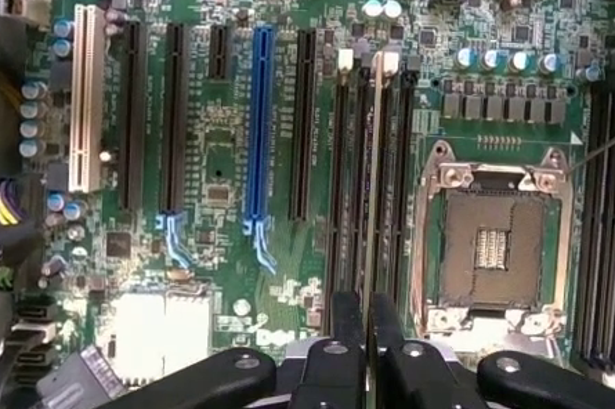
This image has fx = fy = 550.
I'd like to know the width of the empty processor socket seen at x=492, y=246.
4.7 centimeters
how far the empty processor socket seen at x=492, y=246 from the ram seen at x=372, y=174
About 7.0 centimeters apart.
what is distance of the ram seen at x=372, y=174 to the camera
I'd say 25.7 centimeters.
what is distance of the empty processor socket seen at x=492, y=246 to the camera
Depth: 26.5 centimeters.
